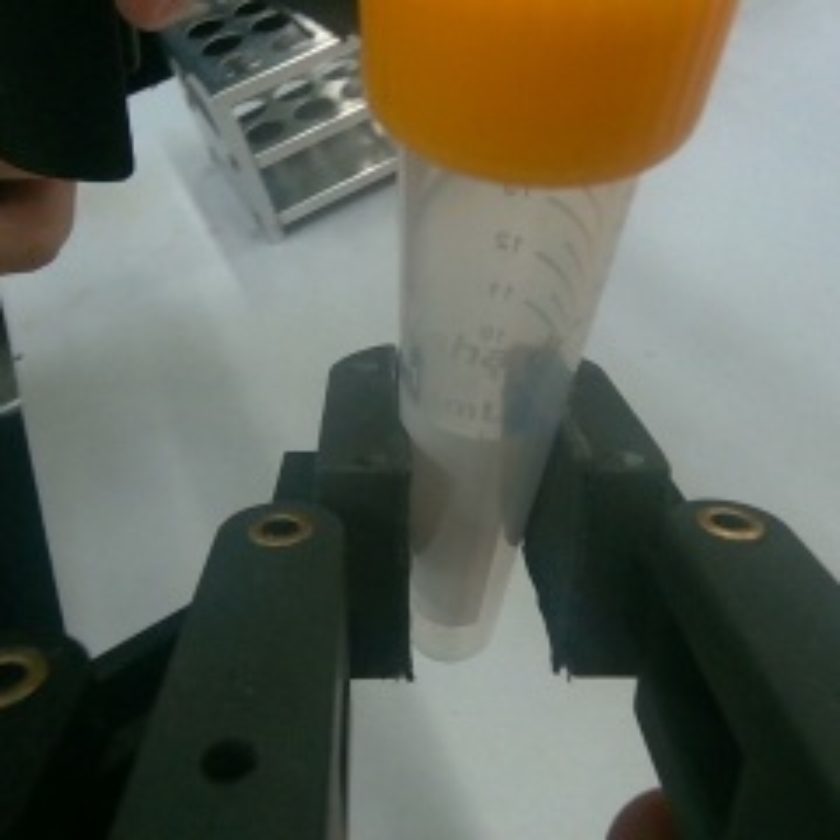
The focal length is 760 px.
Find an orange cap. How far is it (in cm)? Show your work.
Position in the image: (537, 92)
Opposite edges: (369, 92), (705, 92)
Size in pixels = 705 - 369 = 336 px
True size: about 2.2 cm
Depth = focal length * true size / size in pixels = 760 * 2.2 / 336 = 5.0 cm
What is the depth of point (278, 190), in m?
0.34
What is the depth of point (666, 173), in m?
0.32
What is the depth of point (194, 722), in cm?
5.1
